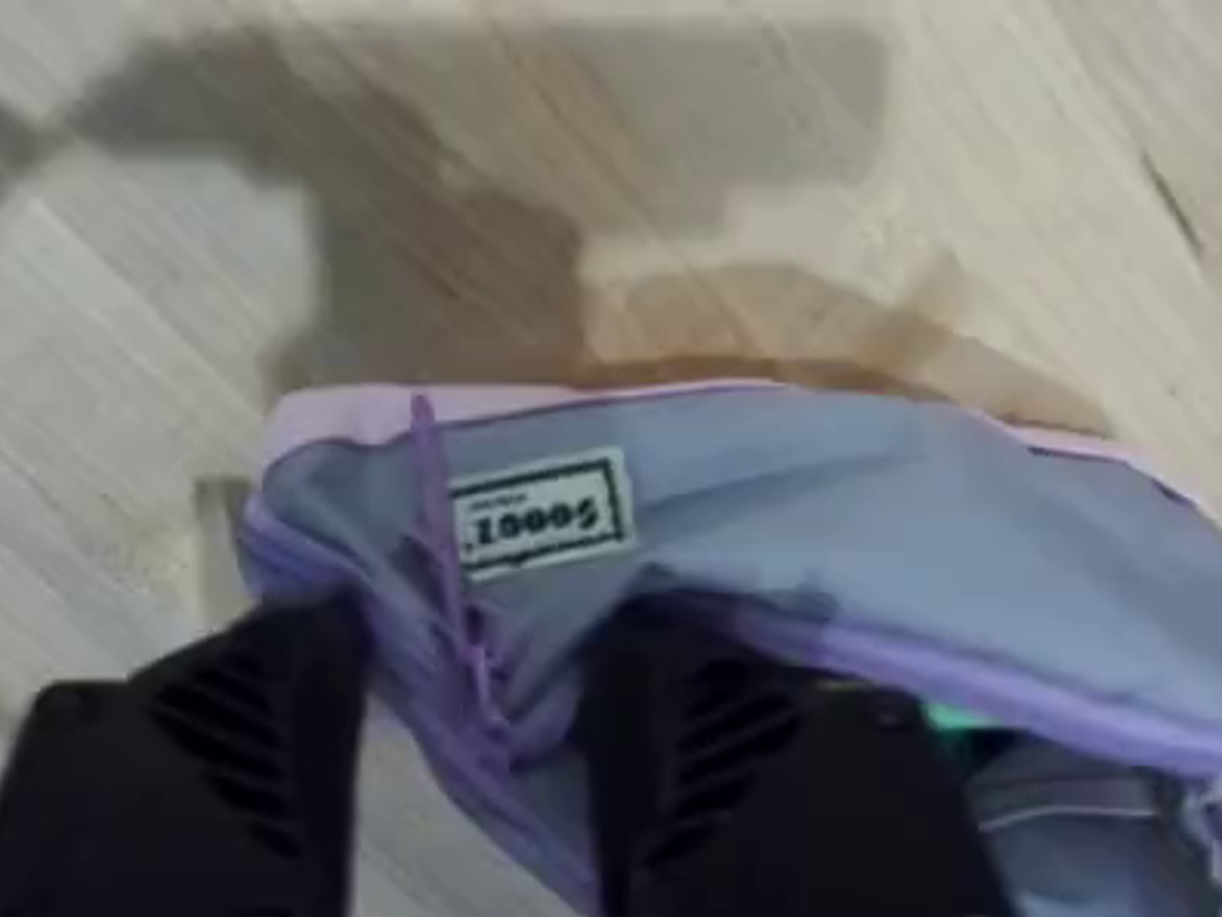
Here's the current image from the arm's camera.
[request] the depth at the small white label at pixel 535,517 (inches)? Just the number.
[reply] 8.4
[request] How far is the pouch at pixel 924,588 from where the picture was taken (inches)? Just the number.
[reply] 7.8
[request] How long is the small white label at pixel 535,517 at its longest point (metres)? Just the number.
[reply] 0.033
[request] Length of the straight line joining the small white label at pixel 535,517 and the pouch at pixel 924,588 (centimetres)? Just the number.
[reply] 7.0
